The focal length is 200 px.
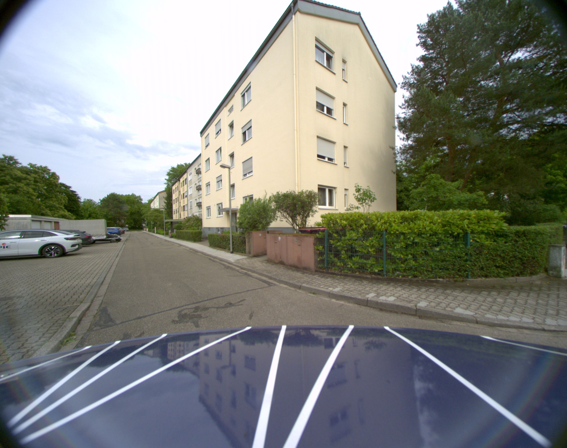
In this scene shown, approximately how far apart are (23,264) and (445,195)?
20182 millimetres

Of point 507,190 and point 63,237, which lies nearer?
point 507,190

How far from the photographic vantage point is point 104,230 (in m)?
20.0

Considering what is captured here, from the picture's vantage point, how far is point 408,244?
467 cm

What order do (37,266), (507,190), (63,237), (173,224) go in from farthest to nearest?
(173,224) > (63,237) > (507,190) > (37,266)

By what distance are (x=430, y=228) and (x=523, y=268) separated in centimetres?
206

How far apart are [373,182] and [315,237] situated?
1053 centimetres

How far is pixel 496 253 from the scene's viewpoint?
4327 millimetres

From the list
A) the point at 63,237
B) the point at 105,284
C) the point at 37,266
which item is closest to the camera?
the point at 105,284

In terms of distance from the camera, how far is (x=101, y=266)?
8690 mm

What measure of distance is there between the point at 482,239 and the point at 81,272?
12.7m

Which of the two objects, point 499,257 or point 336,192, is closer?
point 499,257

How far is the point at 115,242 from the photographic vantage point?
69.4 feet

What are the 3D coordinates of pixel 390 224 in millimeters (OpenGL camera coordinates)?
(2581, 48, -4844)

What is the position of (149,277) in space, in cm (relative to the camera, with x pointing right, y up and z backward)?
(-445, -168, -655)

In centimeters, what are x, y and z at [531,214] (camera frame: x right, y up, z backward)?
(1360, 67, -1096)

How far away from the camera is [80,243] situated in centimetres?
1208

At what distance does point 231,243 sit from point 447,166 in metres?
12.6

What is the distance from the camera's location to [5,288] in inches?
239

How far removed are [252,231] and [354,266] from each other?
19.2 ft

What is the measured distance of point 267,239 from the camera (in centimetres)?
760

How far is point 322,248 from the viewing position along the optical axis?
5768 mm
